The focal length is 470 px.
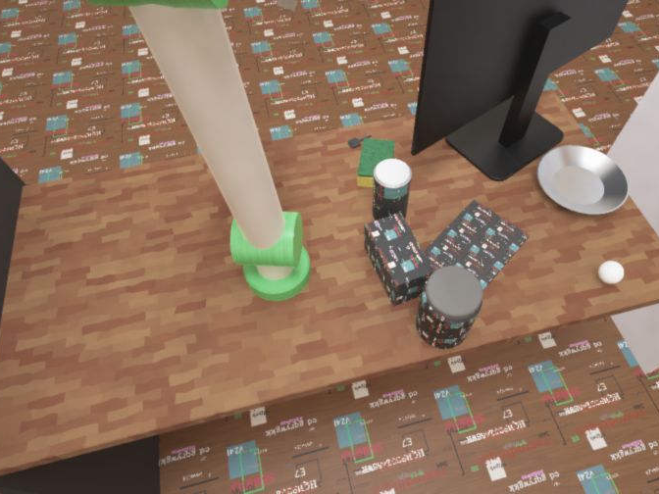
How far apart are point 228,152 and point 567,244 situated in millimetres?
649

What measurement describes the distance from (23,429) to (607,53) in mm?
2668

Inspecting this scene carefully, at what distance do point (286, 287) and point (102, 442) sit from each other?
13.72 inches

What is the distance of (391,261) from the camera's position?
2.470ft

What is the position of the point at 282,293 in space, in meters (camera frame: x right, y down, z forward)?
(-0.076, 0.078, 0.789)

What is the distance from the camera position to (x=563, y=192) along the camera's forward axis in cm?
89.5

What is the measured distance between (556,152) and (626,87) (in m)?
1.573

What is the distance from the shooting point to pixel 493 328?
0.759 meters

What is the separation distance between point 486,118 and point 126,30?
2.196 m

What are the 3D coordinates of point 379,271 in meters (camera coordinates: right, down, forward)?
(0.088, 0.044, 0.808)

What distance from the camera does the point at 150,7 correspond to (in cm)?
35.2

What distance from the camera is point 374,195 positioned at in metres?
0.835

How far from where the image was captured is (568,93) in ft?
6.826

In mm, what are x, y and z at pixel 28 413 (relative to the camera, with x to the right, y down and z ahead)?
(-451, 251, 740)

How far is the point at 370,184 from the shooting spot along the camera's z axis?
3.040 feet

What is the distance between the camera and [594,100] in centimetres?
204.8

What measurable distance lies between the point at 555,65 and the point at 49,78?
90.81 inches

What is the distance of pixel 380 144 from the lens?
946 mm
